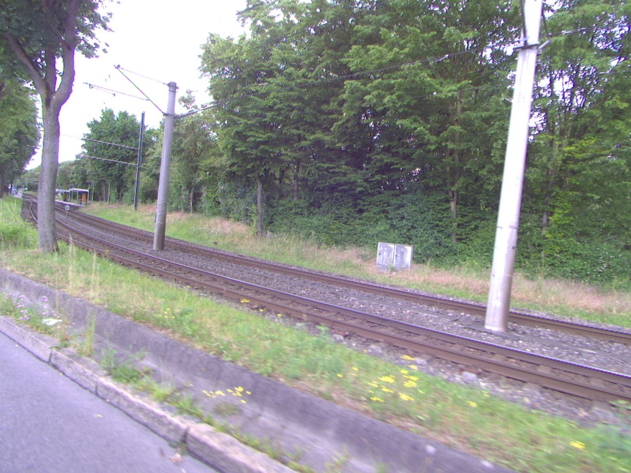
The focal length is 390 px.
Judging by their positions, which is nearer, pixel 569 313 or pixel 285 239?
pixel 569 313

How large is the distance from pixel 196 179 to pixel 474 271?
77.4 feet

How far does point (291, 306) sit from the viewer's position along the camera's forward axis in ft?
27.7

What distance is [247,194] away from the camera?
1081 inches

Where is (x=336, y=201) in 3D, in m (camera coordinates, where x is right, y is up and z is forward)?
(1.13, 1.83, 20.99)

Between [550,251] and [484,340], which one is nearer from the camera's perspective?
[484,340]

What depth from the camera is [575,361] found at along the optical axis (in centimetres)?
620

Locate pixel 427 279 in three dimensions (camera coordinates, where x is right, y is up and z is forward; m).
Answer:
(4.16, -1.55, 14.23)

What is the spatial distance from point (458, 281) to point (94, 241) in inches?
654

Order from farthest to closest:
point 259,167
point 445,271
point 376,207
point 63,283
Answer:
point 259,167, point 376,207, point 445,271, point 63,283

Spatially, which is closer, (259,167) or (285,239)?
(285,239)

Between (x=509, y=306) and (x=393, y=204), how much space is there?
39.0ft

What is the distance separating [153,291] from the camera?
20.9ft

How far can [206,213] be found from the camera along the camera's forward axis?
32758mm

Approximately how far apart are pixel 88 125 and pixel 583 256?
57695 millimetres

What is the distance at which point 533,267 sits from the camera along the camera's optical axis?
1545cm

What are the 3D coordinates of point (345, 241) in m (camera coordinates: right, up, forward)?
(1.64, -0.25, 20.90)

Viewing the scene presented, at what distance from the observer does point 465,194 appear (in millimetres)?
16920

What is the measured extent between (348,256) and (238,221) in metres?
12.3

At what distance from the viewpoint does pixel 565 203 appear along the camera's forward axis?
14360 millimetres

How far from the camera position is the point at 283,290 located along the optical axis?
1021 centimetres

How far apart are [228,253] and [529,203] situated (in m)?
14.1

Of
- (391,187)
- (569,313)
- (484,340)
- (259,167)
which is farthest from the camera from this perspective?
(259,167)
